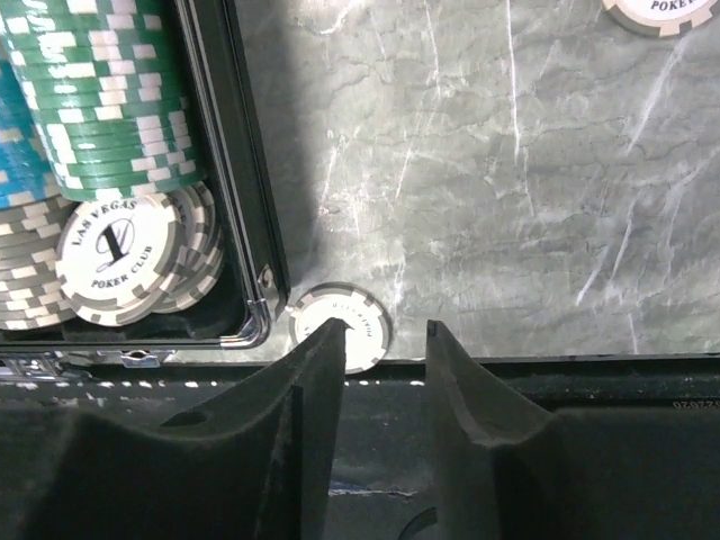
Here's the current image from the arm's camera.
The camera is separated from pixel x=176, y=224 by 14.5 cm.
Pixel x=215, y=198 has a depth from the camera of 14.9 cm.
Pixel x=641, y=176 has a depth from the camera of 14.9 cm.
The difference in camera distance, pixel x=153, y=341 minus pixel x=91, y=87, is 4.4 cm.
The Euclidean distance from pixel x=556, y=288 to pixel x=614, y=322 measures 2.7 cm.
